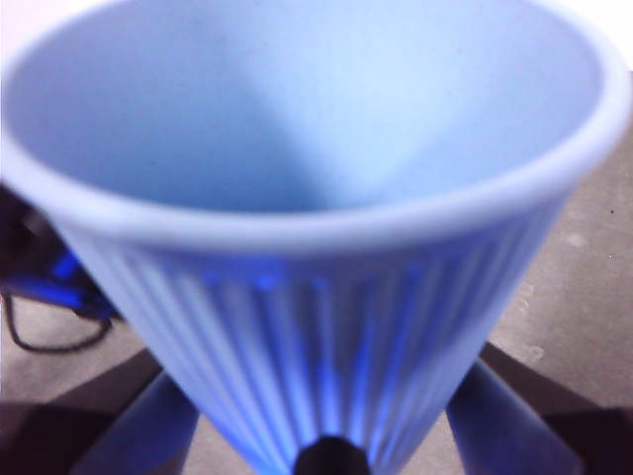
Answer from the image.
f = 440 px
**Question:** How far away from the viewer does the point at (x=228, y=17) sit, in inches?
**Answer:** 4.1

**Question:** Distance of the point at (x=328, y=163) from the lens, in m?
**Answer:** 0.124

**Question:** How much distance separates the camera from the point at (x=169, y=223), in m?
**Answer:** 0.054

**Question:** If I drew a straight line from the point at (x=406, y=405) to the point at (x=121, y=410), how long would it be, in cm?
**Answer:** 4.7

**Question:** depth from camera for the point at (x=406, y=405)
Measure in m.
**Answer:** 0.080

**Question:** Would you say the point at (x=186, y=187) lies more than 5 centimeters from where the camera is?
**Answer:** Yep

